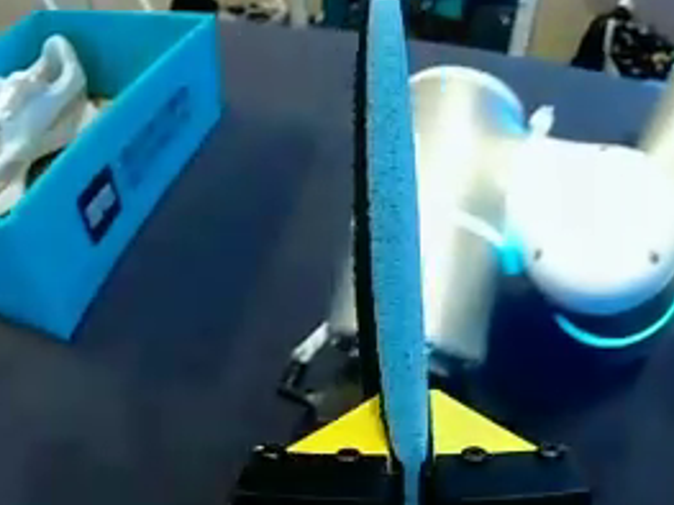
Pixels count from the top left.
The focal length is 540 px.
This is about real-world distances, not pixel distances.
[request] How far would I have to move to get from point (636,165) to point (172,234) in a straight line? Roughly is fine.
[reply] approximately 17 inches
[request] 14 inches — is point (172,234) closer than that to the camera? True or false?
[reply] false
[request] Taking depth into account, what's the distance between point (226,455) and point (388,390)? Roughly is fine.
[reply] approximately 13 inches
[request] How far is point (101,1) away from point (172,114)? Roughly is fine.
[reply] approximately 87 inches
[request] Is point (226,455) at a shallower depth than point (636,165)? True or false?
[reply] false
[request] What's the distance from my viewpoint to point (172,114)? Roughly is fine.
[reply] approximately 22 inches
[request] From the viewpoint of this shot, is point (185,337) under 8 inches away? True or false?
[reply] false
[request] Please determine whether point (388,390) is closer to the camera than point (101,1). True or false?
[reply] true
